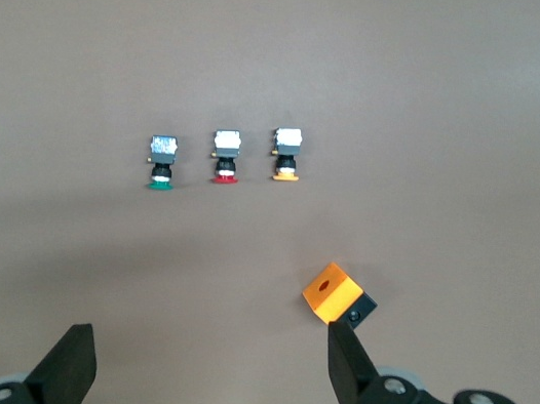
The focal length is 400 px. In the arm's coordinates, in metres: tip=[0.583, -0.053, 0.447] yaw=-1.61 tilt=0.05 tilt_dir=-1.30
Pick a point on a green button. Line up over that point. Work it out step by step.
Green button: pixel (162, 163)
Where the gripper would land: (212, 194)
Error right in the image ~ -0.072 m
Error up in the image ~ 0.050 m
Image right, in the arm's axes = (cos(yaw), sin(yaw)) = (cos(-1.61), sin(-1.61)) = (-0.039, -0.999)
Image up, in the arm's axes = (-sin(yaw), cos(yaw)) = (0.999, -0.039)
Move = error right * image right + error up * image up = -0.072 * (-0.039, -0.999) + 0.050 * (0.999, -0.039) = (0.053, 0.070) m
Goal = tip + move = (0.583, -0.053) + (0.053, 0.070) = (0.636, 0.017) m
Distance to move = sqrt(0.053**2 + 0.070**2) = 0.088 m
Lined up to begin with (within 0.02 m)? 0.088 >= 0.02, so no
